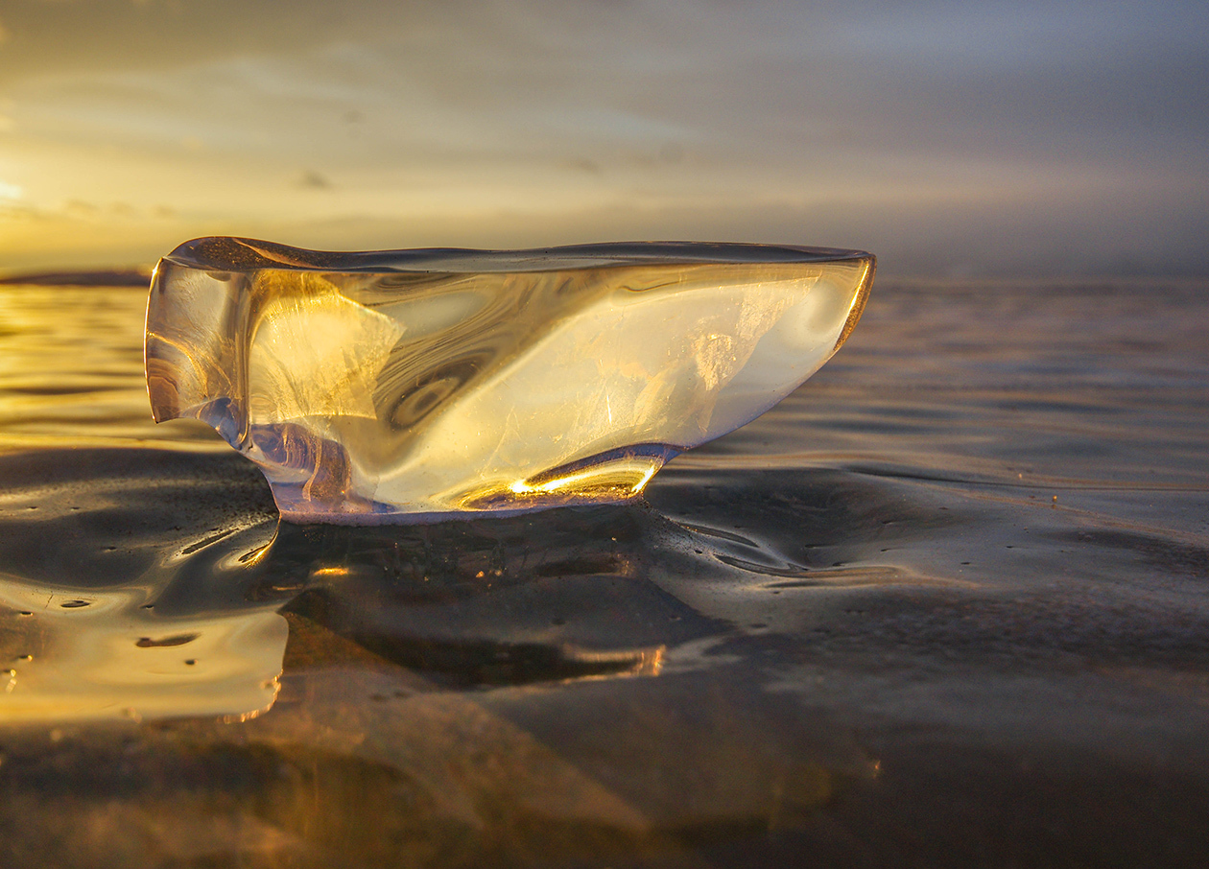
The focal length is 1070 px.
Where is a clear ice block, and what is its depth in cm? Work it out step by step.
Pixel: (484, 365)
Endpoints: (152, 384), (846, 335)
Span in pixels = √((846 − 152)² + (384 − 335)²) = 696 px
True span ≈ 28.0 cm
Depth = focal length × true span / span in pixels = 1070 × 28.0 / 696 = 43.0 cm
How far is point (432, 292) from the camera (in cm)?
41.3
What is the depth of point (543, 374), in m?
0.432
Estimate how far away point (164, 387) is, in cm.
43.0
